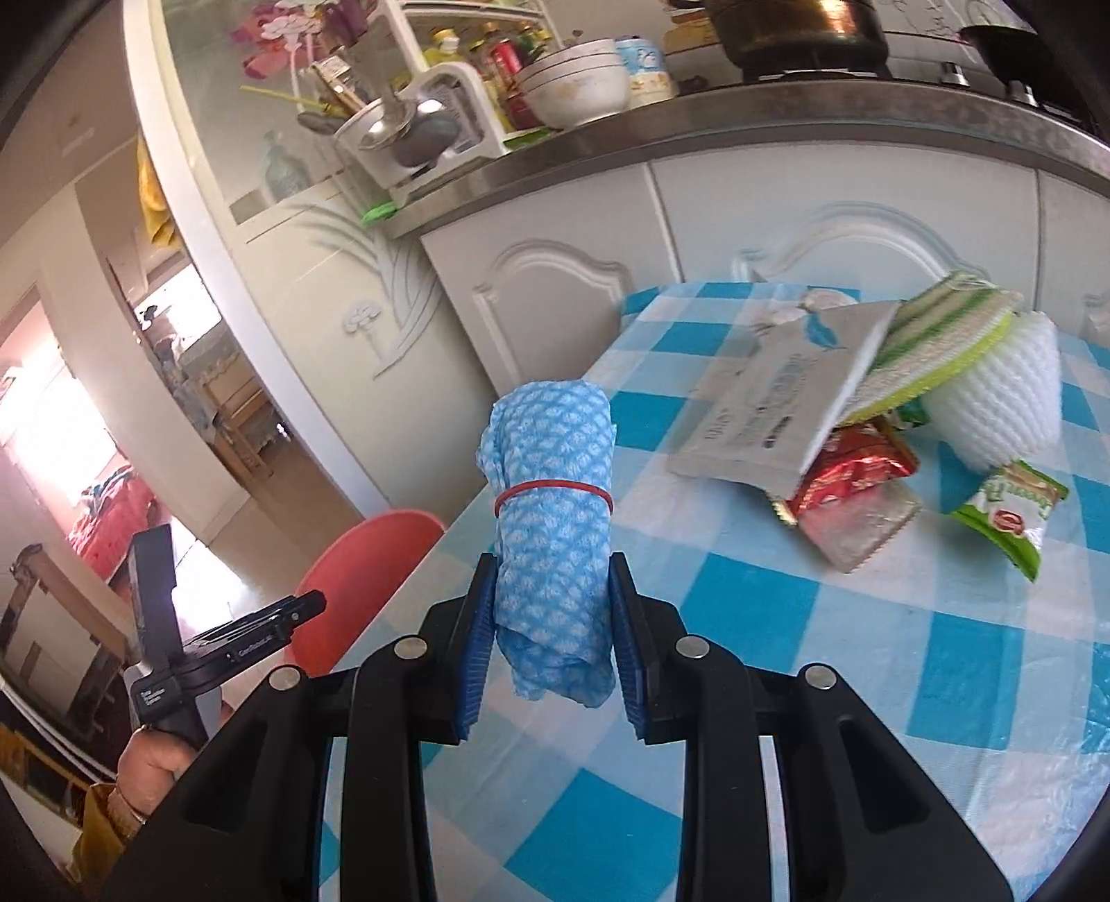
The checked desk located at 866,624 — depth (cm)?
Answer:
Maybe 13 centimetres.
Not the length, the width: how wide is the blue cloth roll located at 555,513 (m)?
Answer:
My estimate is 0.03 metres.
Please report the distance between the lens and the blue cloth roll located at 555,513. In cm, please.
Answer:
Its depth is about 11 centimetres.
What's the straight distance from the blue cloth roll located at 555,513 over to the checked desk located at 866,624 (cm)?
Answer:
About 14 centimetres, straight-line.
